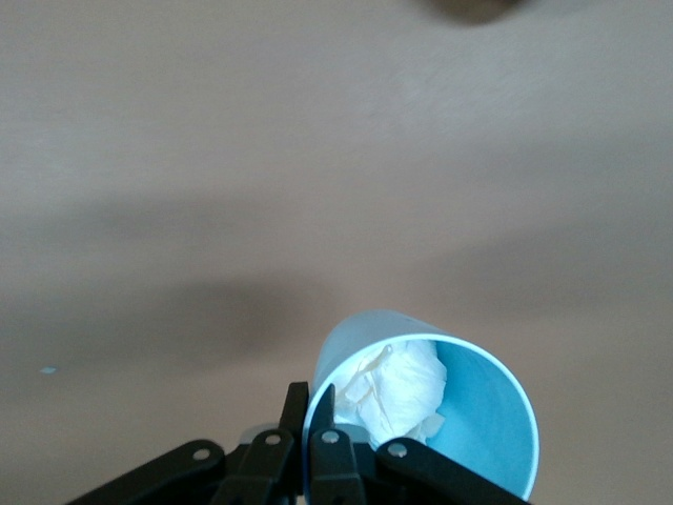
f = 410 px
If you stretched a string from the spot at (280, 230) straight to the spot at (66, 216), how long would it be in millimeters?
155 millimeters
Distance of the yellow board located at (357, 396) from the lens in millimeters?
Not in frame
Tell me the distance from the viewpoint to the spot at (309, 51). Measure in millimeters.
285 millimeters
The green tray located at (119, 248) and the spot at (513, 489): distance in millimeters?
Not in this picture
